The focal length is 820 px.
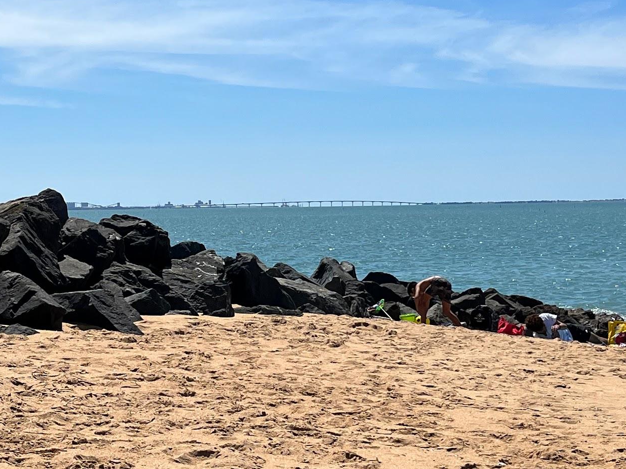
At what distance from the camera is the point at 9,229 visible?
479 inches

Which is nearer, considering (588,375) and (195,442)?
(195,442)

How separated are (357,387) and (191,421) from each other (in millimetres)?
2262

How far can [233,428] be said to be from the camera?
6.76 meters

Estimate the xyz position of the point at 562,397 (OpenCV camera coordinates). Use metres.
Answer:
(2.66, 1.73, 8.81)

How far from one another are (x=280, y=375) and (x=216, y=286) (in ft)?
18.7

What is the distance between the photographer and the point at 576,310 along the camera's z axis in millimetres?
22556

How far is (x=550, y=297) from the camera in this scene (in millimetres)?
29650

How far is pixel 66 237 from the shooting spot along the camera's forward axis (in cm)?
1503

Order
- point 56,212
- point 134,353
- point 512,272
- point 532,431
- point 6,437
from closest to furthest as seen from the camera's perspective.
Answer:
1. point 6,437
2. point 532,431
3. point 134,353
4. point 56,212
5. point 512,272

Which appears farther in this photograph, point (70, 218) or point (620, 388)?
point (70, 218)

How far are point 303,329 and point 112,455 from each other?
6872 mm

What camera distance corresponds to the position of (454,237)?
7854cm

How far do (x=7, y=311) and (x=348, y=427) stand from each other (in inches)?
209

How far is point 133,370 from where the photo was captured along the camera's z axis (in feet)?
27.6

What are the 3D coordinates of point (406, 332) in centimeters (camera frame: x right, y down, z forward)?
(149, 157, 1311)

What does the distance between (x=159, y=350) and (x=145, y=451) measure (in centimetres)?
385

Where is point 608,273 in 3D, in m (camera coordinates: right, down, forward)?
(13.58, 1.78, 38.18)

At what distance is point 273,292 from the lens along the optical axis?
1587 cm

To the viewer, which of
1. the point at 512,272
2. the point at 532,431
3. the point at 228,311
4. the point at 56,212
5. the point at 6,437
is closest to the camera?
the point at 6,437

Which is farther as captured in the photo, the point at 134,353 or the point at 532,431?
the point at 134,353

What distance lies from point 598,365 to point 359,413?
4907mm

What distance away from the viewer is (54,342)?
9.46 m
